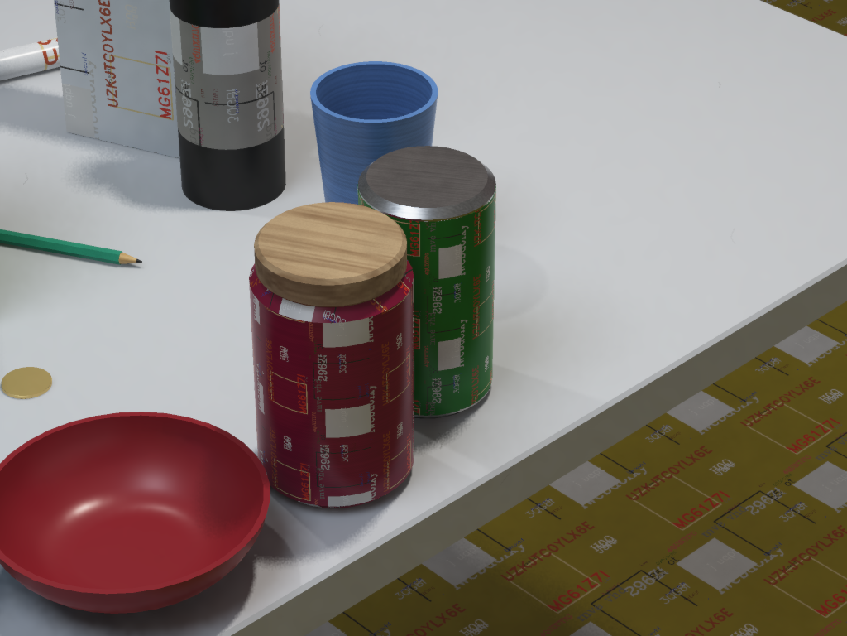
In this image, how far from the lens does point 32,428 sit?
1144 mm

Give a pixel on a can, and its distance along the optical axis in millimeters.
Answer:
[443,267], 1097 millimeters

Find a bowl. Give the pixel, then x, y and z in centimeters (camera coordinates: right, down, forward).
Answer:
(129, 510), at (-13.7, 9.0, 108.5)

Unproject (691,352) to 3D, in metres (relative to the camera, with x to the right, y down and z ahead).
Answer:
(0.139, 0.018, 1.199)

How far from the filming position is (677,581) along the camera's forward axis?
238.3 centimetres

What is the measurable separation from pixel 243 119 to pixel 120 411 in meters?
0.207

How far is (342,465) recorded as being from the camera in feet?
3.514

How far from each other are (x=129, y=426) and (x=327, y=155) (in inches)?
7.86

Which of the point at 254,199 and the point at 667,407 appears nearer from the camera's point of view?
the point at 667,407

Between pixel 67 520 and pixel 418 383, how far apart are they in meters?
0.183

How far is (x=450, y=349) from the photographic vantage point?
3.690 ft

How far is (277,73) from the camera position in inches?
50.66

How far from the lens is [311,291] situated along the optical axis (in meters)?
1.021

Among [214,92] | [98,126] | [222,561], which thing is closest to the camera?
[222,561]

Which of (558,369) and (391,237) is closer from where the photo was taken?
(391,237)

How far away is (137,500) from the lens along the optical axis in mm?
1089

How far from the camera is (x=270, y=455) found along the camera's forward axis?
1.086m

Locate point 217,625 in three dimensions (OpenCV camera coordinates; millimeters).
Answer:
(-91, 135, 1024)

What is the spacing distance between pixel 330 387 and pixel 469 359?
11.0cm
